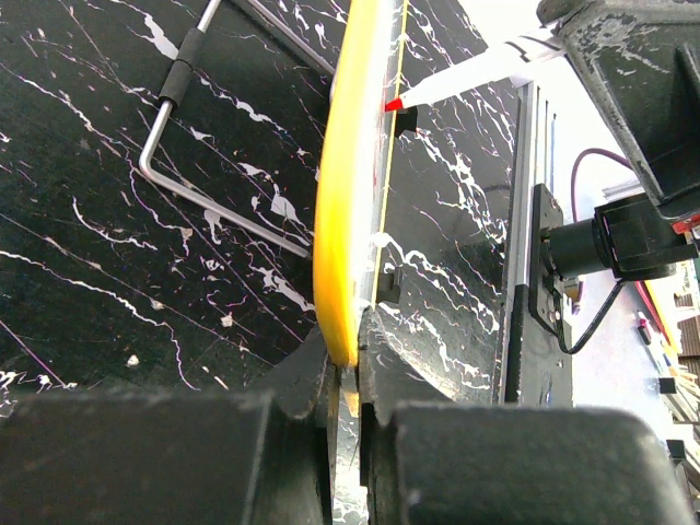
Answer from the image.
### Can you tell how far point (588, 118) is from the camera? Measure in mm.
717 millimetres.

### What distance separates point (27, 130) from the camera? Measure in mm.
177 millimetres.

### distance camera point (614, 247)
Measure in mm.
451 millimetres.

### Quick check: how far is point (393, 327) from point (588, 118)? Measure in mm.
628 millimetres.

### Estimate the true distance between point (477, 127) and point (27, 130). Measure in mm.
426 millimetres.

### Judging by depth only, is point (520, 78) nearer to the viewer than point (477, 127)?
No.

